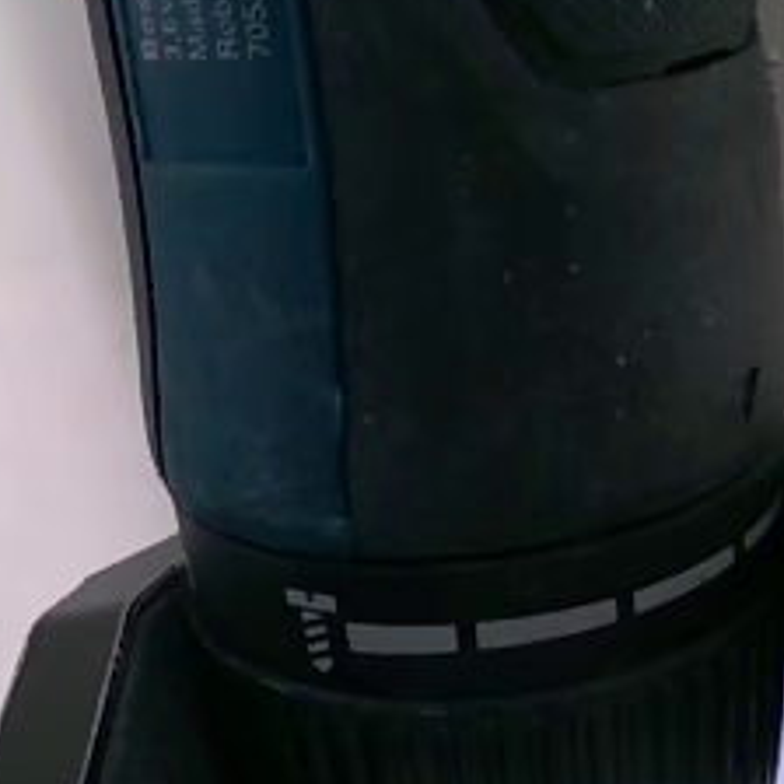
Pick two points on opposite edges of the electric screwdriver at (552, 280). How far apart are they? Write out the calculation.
Physical span ≈ 3.5 cm
Edge pixels: (137, 304), (780, 267)
Span in pixels = sqrt((780 - 137)^2 + (304 - 267)^2) = 644 px
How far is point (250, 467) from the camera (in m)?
0.074
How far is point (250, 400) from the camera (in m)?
0.073
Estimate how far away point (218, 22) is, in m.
0.066
